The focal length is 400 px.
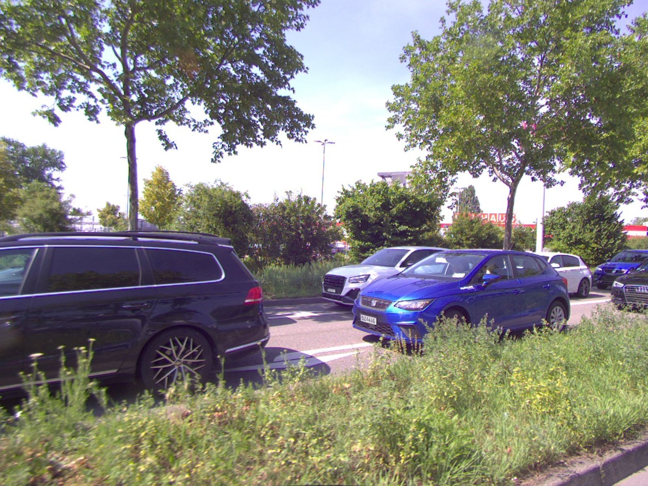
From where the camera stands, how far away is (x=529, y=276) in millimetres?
6529

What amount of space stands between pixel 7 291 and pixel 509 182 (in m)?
18.0

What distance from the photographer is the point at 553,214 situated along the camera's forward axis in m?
36.8

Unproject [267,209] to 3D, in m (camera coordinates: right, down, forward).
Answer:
(-2.78, -1.57, 19.54)

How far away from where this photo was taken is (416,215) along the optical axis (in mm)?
24039

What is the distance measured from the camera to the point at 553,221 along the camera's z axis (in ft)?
121

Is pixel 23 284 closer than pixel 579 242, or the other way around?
pixel 23 284

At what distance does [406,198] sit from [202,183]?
37.4ft

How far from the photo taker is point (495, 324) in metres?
5.94

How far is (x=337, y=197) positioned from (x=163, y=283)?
21185 mm

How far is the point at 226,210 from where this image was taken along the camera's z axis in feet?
57.2

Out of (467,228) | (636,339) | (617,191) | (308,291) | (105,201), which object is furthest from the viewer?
(105,201)

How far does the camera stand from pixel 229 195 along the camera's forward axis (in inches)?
685

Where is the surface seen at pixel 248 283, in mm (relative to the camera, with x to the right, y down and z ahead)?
(-786, 403, 4130)

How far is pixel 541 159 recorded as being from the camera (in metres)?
19.4

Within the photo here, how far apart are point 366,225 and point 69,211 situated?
14.1 meters

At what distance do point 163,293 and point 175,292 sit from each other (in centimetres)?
11

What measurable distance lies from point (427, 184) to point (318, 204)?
5.92 metres

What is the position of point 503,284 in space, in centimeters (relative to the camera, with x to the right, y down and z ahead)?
(275, 61, 608)

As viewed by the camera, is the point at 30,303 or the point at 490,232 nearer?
the point at 30,303

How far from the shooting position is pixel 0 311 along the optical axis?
3.14 metres

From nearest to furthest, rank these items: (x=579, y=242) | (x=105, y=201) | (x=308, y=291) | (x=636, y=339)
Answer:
(x=636, y=339), (x=308, y=291), (x=579, y=242), (x=105, y=201)

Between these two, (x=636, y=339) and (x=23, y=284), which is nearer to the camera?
(x=23, y=284)
